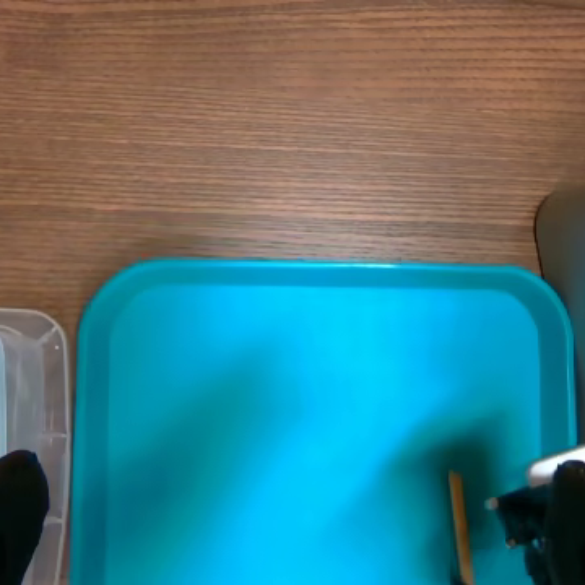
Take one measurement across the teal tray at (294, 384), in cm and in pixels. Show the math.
Physical size ≈ 29.9 cm
Opposite edges: (77, 422), (574, 422)
Size in the image = 574 - 77 = 497 px
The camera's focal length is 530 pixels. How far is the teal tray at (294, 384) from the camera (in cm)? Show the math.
Depth = focal length × physical size / size in the image = 530 × 29.9 / 497 = 31.9 cm
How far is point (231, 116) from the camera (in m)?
0.329
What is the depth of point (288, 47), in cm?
33.8
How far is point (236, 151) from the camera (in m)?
0.328
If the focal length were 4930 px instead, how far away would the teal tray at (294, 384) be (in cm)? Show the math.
Depth = focal length × physical size / size in the image = 4930 × 29.9 / 497 = 296.6 cm
